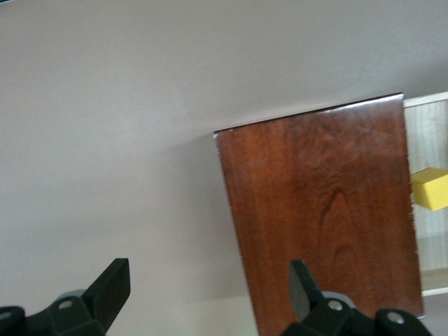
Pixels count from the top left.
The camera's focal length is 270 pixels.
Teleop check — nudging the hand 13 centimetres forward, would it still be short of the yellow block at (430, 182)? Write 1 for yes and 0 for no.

1

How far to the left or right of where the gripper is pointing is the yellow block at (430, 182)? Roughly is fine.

Right by 33 centimetres

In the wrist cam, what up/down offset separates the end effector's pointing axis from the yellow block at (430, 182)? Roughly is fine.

Up by 2 centimetres

